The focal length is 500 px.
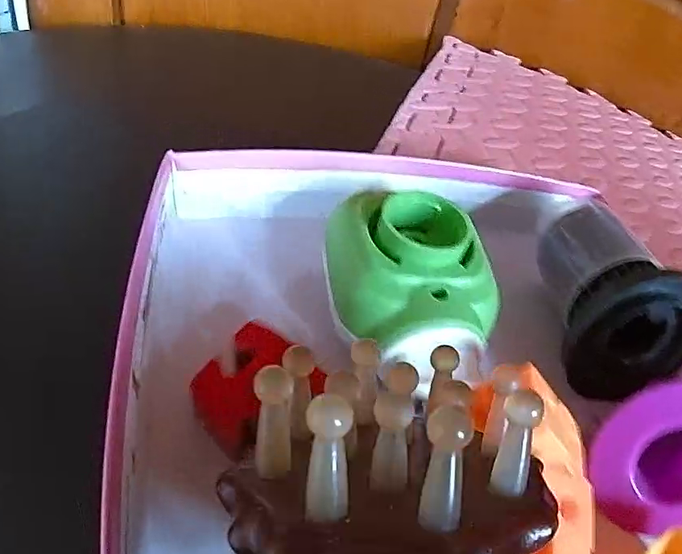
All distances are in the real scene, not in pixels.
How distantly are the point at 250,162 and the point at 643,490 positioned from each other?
0.581ft

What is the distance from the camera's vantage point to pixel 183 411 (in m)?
0.14

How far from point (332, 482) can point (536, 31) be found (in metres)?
0.46

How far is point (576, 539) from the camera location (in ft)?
0.34

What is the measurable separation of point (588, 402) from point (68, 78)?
0.48 metres

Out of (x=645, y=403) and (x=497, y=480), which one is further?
(x=645, y=403)

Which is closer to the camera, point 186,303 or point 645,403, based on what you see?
point 645,403

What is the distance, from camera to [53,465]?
0.15 m

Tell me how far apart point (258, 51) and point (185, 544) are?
1.417ft

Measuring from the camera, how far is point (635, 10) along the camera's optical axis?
1.136ft

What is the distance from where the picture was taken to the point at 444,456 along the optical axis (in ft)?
0.27

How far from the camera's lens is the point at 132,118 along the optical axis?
32.5cm

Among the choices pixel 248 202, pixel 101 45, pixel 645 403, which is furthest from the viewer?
pixel 101 45

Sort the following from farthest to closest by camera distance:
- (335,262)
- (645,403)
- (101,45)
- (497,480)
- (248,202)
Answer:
1. (101,45)
2. (248,202)
3. (335,262)
4. (645,403)
5. (497,480)

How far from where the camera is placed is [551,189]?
207mm

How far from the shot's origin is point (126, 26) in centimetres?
49.9

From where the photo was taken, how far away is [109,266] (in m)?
0.22

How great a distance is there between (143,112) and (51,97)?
117 mm

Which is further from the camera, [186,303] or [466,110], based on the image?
[466,110]

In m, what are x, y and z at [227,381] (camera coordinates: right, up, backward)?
(-0.032, -0.028, -0.134)

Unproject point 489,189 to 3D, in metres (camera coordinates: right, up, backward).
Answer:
(0.062, 0.039, -0.204)

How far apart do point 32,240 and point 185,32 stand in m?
0.35

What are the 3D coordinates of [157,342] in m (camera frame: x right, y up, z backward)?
(-0.059, -0.019, -0.151)
